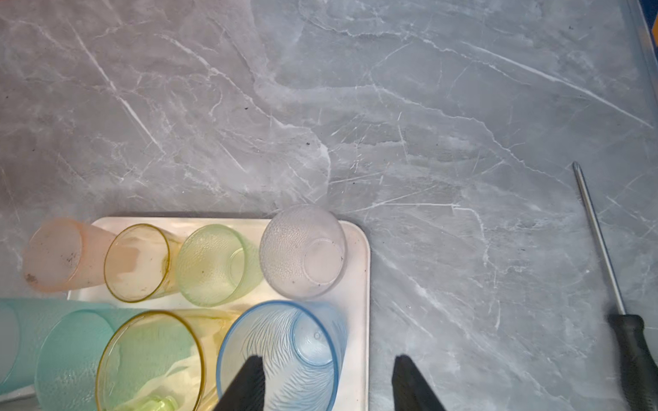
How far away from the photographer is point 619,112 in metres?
0.33

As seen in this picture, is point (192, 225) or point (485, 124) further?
point (192, 225)

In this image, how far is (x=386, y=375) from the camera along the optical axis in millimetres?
303

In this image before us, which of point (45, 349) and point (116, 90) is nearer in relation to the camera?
point (45, 349)

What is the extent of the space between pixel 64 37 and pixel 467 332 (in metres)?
0.75

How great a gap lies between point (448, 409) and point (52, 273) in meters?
0.43

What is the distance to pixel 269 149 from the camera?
389mm

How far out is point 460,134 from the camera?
1.152ft

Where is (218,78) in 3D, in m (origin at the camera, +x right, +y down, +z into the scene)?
(-0.164, -0.177, 0.431)

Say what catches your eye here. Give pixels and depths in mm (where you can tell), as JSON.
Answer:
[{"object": "long-shafted screwdriver", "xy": [643, 379], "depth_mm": 249}, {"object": "short clear tumbler", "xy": [302, 251]}]

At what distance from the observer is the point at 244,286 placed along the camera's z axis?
282mm

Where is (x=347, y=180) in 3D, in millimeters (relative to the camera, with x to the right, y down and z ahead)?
(23, -29, 361)

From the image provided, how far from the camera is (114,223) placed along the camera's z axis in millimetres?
390

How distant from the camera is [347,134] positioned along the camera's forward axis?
0.38 m

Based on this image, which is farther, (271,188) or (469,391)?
(271,188)

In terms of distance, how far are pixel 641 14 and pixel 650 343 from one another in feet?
1.35

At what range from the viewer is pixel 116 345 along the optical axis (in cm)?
21.2

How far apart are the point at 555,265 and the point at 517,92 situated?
196 millimetres
